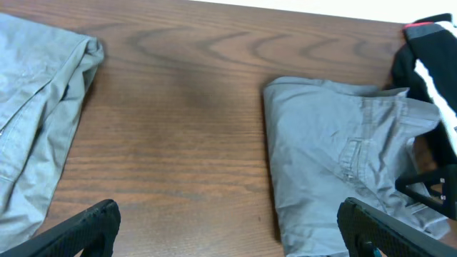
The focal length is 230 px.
(1) Is the grey cloth located at (x=343, y=127) right of the gripper or left of it?
Solution: Right, I think.
